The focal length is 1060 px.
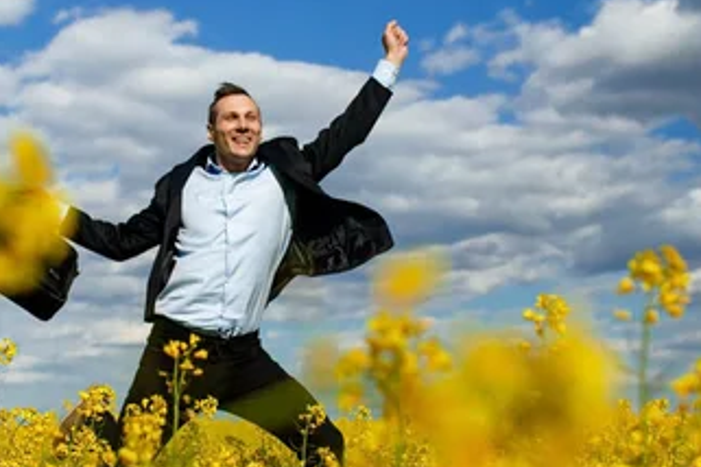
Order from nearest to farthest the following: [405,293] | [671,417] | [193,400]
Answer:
1. [405,293]
2. [671,417]
3. [193,400]

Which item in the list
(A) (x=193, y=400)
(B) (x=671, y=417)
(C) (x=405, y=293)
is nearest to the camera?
(C) (x=405, y=293)

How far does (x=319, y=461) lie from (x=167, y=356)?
965 mm

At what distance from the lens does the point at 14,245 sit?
3.56 meters

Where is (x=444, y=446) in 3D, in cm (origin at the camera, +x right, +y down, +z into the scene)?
(19, 44, 224)

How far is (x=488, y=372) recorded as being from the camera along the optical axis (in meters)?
2.17

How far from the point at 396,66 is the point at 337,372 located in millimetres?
4410

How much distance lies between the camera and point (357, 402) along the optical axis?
2146 mm

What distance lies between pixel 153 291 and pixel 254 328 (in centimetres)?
59

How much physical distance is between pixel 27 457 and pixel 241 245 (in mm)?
1569

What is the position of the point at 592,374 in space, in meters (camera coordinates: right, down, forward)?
(0.49, 0.29, 2.21)

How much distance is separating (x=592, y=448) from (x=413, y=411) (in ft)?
5.55

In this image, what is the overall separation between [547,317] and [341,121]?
3.89m

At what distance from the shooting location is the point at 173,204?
589 centimetres

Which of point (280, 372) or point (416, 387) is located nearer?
point (416, 387)

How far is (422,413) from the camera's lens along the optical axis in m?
2.11

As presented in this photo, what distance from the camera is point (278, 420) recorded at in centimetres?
561

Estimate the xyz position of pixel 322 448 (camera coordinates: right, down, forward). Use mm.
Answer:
(-150, 1099, 5453)

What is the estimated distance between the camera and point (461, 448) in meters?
2.25

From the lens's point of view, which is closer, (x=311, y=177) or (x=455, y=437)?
(x=455, y=437)

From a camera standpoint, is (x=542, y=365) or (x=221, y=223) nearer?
(x=542, y=365)

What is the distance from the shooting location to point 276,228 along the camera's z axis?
5.84 meters

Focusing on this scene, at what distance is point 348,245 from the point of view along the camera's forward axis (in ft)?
20.3
